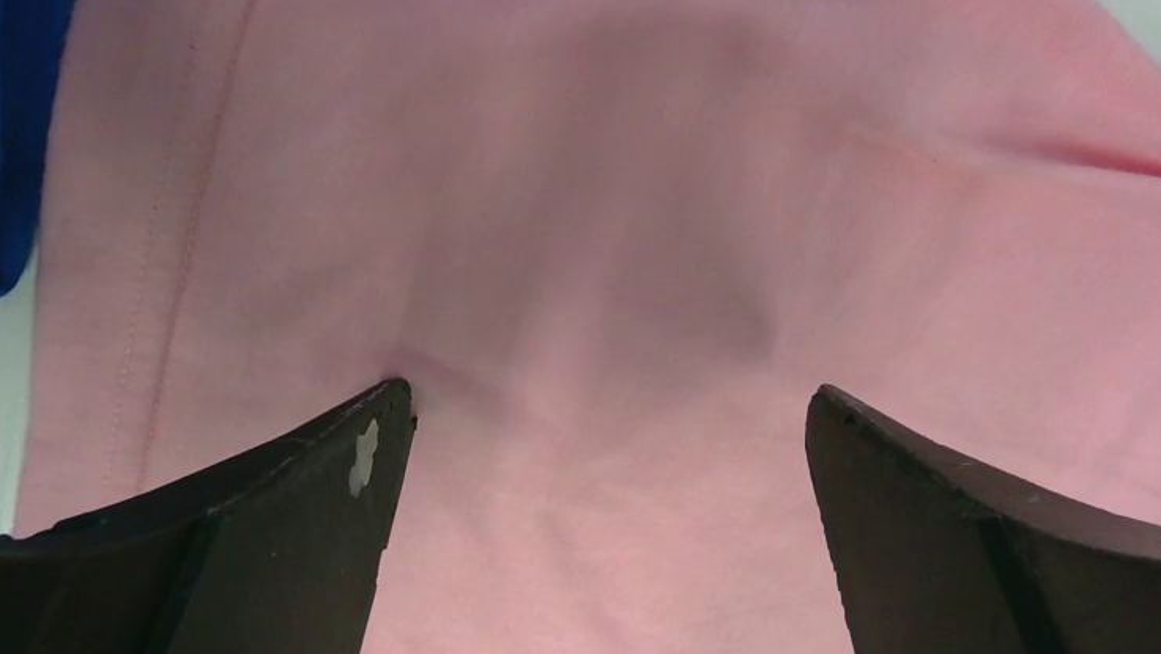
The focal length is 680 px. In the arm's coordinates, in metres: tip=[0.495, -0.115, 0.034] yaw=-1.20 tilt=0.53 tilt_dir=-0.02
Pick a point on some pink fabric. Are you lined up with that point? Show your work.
Pink fabric: at (632, 251)
Spot straight below the gripper: (592, 378)
Offset right in the picture: about 0.009 m
Offset up in the picture: about 0.031 m
Picture right, in the arm's axes = (cos(yaw), sin(yaw)) = (cos(-1.20), sin(-1.20)) = (0.362, -0.932)
Picture up, in the arm's axes = (-sin(yaw), cos(yaw)) = (0.932, 0.362)
Move = offset right * picture right + offset up * picture up = 0.009 * (0.362, -0.932) + 0.031 * (0.932, 0.362) = (0.032, 0.003) m
New position = tip + move = (0.495, -0.115) + (0.032, 0.003) = (0.527, -0.112) m
Distance to move = sqrt(0.032^2 + 0.003^2) = 0.032 m
Lined up (within 0.02 m)? 0.032 >= 0.02, so no
